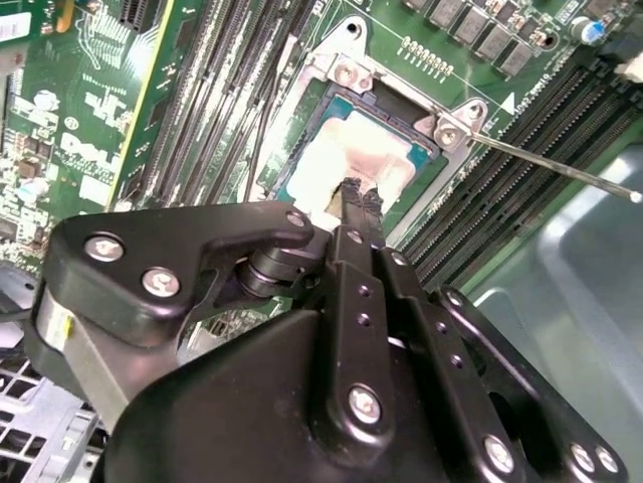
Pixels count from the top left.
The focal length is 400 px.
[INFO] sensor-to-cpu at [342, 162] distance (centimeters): 15.9
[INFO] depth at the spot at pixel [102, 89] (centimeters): 15.5
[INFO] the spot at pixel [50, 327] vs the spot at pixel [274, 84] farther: spot at pixel [274, 84]
